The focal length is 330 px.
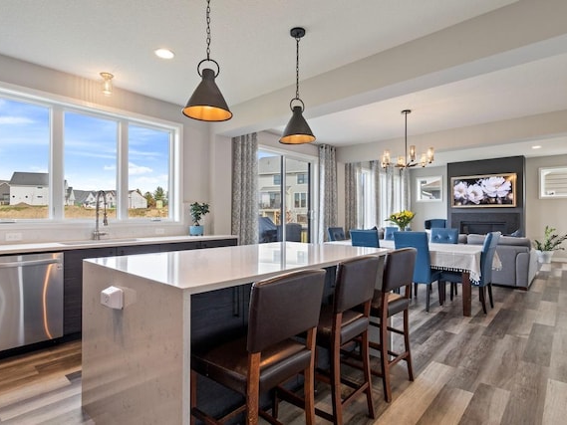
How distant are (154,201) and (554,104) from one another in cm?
555

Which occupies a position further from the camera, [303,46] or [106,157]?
[106,157]

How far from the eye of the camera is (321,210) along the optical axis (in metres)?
7.02

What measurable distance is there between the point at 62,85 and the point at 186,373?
11.9 feet

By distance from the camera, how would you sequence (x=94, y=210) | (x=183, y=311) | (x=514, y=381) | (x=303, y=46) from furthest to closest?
(x=94, y=210) > (x=303, y=46) > (x=514, y=381) > (x=183, y=311)

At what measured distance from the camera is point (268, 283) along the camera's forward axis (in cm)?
127

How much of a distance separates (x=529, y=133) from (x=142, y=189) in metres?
5.64

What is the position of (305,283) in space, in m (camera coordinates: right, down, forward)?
(0.09, 0.30, 1.41)

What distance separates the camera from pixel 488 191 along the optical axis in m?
8.90

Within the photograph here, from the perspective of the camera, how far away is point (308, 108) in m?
3.73

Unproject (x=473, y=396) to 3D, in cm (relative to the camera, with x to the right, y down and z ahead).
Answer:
(128, 124, 221)

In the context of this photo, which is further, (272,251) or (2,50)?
(2,50)

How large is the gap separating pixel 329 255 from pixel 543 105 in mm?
4229

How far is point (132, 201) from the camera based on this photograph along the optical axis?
431 cm

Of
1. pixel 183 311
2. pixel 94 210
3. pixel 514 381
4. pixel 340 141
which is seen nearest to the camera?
pixel 183 311

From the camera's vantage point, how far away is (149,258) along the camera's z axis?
2110 millimetres

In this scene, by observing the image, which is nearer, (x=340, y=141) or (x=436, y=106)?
(x=436, y=106)

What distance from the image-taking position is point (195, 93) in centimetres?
208

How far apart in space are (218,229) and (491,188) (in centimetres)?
772

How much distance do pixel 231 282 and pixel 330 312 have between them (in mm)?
906

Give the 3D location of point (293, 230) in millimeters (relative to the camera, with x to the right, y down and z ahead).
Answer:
(202, 359, 6591)

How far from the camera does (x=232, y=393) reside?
1.96 m

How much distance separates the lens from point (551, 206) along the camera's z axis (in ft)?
28.3
